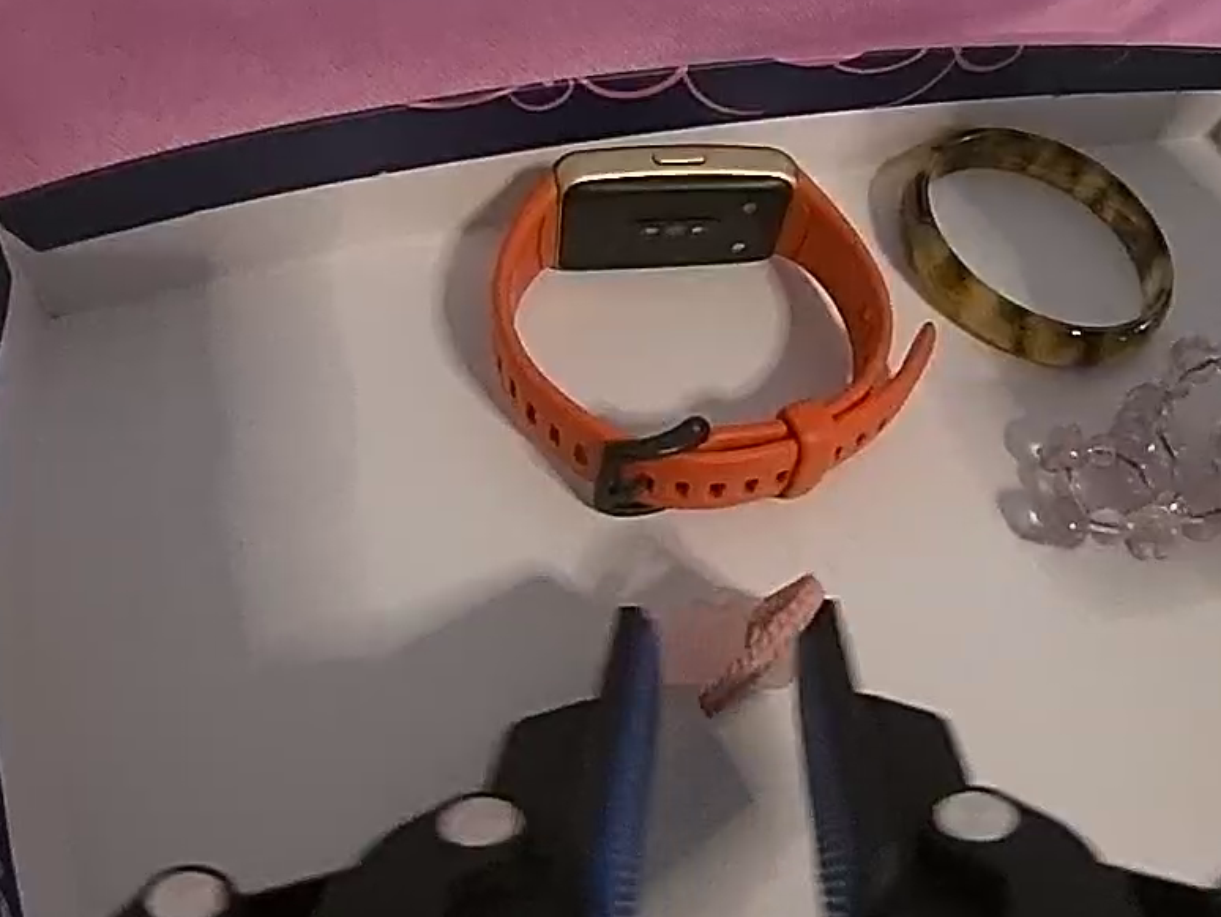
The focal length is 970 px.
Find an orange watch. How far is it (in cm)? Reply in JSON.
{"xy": [612, 207], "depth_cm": 16.2}
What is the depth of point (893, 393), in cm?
15.2
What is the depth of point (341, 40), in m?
0.208
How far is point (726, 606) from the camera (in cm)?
14.1
